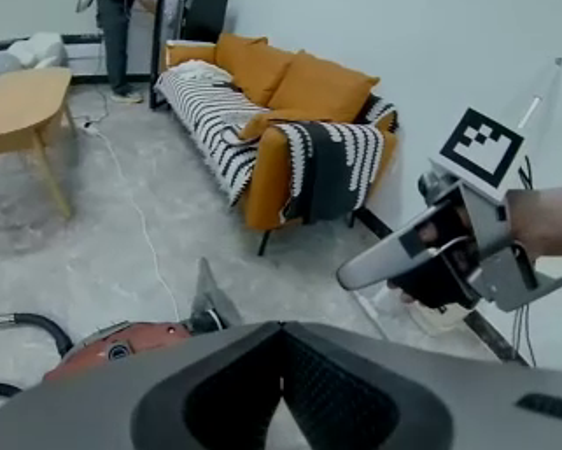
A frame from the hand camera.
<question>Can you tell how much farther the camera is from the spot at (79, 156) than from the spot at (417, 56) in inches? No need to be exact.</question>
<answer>13</answer>
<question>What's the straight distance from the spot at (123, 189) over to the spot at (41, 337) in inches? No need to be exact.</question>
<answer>31</answer>
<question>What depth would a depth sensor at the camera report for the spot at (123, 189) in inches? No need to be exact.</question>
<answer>47</answer>
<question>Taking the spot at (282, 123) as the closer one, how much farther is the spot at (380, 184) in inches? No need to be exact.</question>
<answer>18</answer>
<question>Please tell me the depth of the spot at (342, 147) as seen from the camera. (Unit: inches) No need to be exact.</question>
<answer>34</answer>
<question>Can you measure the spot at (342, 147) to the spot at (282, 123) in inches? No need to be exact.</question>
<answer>9</answer>
